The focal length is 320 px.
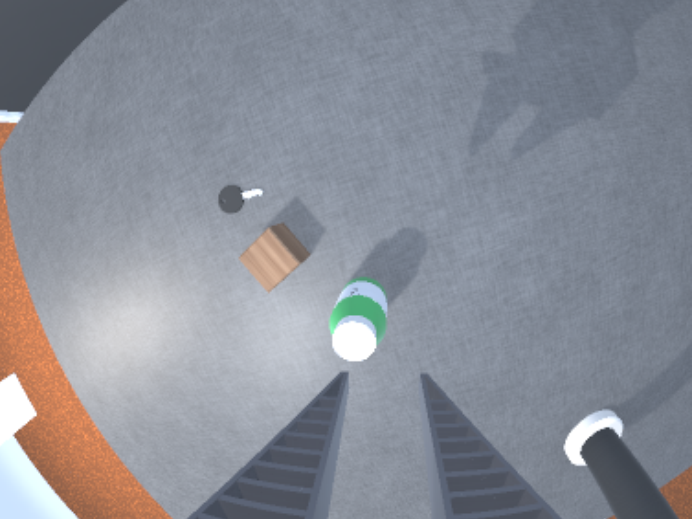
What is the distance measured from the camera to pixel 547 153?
0.819 ft

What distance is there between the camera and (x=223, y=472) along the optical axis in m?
0.39

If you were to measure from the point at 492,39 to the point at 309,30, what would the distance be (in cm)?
17.4

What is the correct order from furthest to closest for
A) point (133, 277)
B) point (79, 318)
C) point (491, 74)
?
point (79, 318), point (133, 277), point (491, 74)

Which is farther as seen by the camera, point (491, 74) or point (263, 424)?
point (263, 424)

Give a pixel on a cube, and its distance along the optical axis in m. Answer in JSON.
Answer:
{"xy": [274, 255], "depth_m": 0.263}

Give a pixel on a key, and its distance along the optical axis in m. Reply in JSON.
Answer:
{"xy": [235, 198], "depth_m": 0.296}

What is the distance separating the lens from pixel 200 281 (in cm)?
32.2

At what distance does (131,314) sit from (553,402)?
53.3cm

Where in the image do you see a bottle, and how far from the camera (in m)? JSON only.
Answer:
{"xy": [358, 320], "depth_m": 0.216}

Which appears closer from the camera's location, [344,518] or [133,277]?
[133,277]

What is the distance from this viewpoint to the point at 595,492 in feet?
1.06

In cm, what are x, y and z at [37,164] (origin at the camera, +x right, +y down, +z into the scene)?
(-49.1, -15.5, 33.1)

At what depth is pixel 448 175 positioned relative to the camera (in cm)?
26.9

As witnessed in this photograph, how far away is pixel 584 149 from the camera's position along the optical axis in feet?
0.79

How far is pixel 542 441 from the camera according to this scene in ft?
1.02

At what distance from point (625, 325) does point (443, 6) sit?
399 millimetres

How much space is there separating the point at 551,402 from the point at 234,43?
53.1cm

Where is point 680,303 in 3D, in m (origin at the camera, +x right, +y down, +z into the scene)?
(0.425, 0.051, 0.250)

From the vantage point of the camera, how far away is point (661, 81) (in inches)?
7.95
